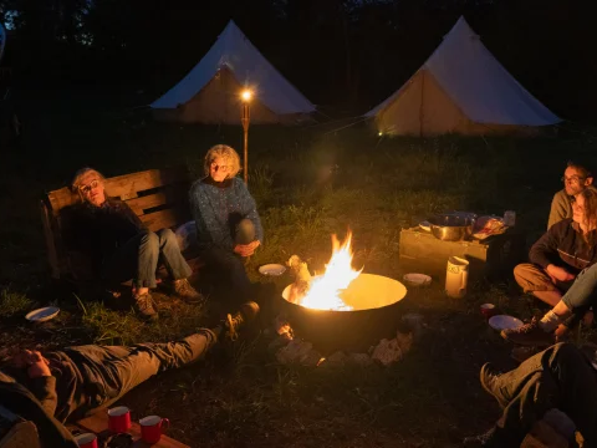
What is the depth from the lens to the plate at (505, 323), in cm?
428.9
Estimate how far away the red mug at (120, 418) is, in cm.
284.8
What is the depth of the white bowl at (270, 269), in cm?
534.8
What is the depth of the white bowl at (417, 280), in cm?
514.1
